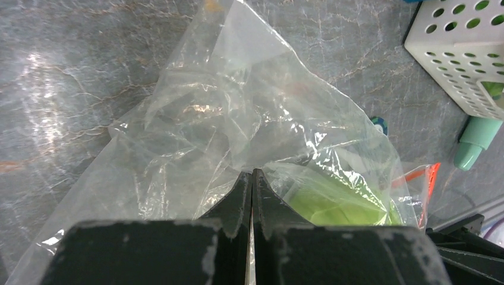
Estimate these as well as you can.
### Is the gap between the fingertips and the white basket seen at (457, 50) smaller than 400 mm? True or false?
True

